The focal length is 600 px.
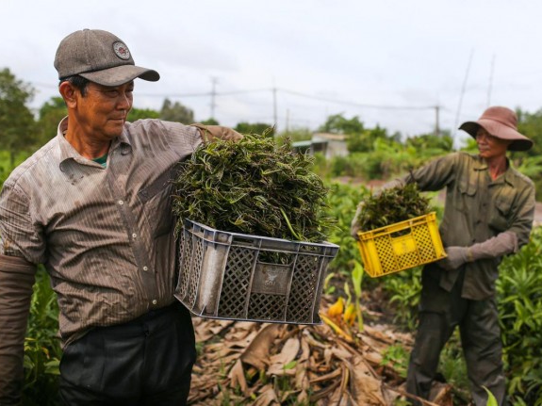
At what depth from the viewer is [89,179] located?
256 cm

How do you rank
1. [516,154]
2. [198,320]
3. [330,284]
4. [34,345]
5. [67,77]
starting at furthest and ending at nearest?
[516,154] → [330,284] → [198,320] → [34,345] → [67,77]

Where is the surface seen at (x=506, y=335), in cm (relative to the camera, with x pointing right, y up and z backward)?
(213, -120, -545)

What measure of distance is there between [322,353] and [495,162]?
2102 mm

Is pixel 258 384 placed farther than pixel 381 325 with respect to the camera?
No

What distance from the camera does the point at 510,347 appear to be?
17.3 feet

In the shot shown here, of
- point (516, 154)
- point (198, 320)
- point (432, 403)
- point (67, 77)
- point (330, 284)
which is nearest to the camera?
point (67, 77)

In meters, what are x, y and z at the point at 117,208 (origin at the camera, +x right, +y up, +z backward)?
(-0.66, -0.02, -2.56)

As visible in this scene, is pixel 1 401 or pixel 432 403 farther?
pixel 432 403

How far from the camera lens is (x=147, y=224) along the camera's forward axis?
262 cm

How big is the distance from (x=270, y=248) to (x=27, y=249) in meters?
1.06

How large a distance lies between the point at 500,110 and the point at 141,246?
321 centimetres

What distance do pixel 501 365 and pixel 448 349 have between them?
1.00 metres

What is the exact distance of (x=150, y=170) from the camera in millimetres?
2671

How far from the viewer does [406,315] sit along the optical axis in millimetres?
6770

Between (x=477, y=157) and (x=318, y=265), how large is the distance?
8.76ft

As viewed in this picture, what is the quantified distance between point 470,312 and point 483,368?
1.47 ft

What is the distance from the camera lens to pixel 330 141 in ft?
197

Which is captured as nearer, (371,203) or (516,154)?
(371,203)

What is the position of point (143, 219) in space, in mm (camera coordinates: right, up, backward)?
(-558, -74, -2609)

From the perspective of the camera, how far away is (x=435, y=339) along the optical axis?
468cm

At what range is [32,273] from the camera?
2700 millimetres

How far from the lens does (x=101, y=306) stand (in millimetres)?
2587
